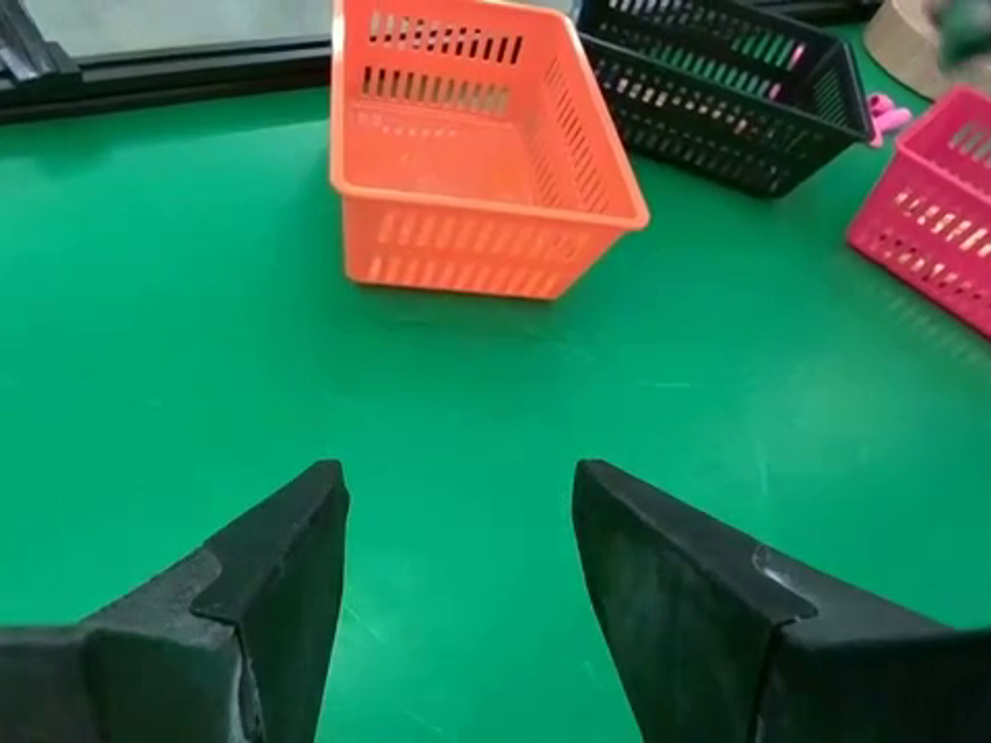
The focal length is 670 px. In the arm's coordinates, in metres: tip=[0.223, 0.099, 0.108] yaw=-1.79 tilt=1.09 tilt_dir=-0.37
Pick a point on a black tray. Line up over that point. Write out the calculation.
Black tray: at (723, 93)
Where the gripper would land: (336, 685)
Gap right in the picture ≈ 0.152 m
Gap up in the picture ≈ 0.249 m
Picture right, in the arm's axes = (cos(yaw), sin(yaw)) = (cos(-1.79), sin(-1.79)) = (-0.217, -0.976)
Picture up, in the arm's axes = (-sin(yaw), cos(yaw)) = (0.976, -0.217)
Move = gap right · picture right + gap up · picture up = 0.152 · (-0.217, -0.976) + 0.249 · (0.976, -0.217) = (0.210, -0.202) m
Target = tip + move = (0.223, 0.099) + (0.210, -0.202) = (0.433, -0.103) m
Distance to move = √(0.210² + (-0.202)²) = 0.291 m
Lined up before the move (within 0.02 m)? 0.291 ≥ 0.02, so no
